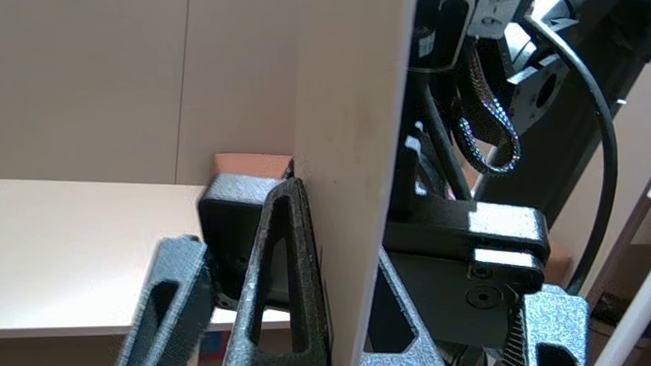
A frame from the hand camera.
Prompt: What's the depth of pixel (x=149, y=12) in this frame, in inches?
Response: about 40.0 inches

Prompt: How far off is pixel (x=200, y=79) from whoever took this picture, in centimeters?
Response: about 113.0 centimeters

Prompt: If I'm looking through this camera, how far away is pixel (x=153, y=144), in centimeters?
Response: about 115.6 centimeters

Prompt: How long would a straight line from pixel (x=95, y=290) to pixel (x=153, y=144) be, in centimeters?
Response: about 41.9 centimeters

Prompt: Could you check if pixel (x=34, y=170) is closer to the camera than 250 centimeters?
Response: yep

